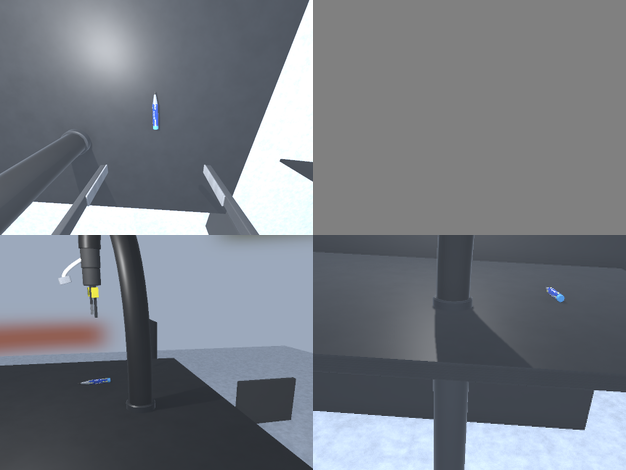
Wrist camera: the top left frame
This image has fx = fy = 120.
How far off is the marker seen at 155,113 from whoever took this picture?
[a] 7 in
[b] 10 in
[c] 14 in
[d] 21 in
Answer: [c]
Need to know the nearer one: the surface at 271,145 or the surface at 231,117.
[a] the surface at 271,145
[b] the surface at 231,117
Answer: [b]
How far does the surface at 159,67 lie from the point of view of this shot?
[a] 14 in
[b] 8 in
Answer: [a]
